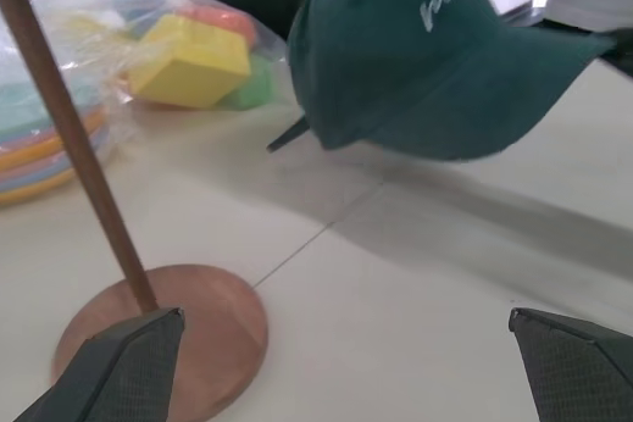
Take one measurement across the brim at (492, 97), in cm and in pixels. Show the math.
True size ≈ 5.8 cm
Edges: (467, 61), (521, 137)
Size in the image = sqrt((521 - 467)^2 + (137 - 61)^2) = 93 px
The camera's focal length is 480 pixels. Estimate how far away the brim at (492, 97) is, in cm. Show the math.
Depth = focal length * true size / size in the image = 480 * 5.8 / 93 = 29.9 cm
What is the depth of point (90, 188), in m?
0.230
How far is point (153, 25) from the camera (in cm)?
48.0
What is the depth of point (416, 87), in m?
0.312
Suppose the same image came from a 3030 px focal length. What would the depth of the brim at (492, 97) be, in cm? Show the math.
Depth = focal length * true size / size in the image = 3030 * 5.8 / 93 = 189.0 cm
